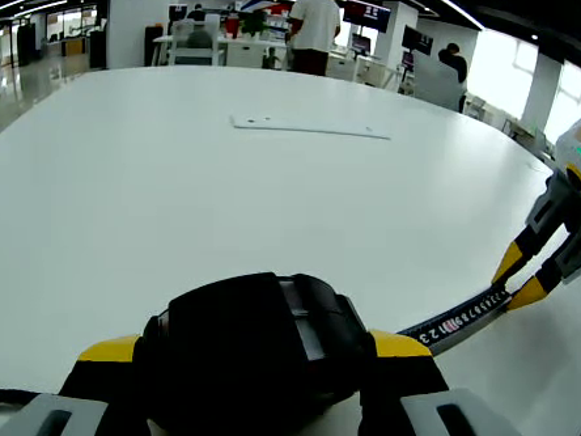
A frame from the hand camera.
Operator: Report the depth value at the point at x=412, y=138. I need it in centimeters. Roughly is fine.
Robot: About 49 centimeters.
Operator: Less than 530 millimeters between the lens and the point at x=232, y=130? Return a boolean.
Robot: true
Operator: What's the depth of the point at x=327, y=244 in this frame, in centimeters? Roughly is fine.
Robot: That's 22 centimeters.
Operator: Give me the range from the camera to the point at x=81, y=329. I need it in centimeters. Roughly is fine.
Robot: Around 12 centimeters.
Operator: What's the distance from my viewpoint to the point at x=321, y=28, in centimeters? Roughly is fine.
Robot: It's roughly 217 centimeters from the lens.
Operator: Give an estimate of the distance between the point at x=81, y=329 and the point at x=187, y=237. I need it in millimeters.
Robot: Roughly 103 millimeters.
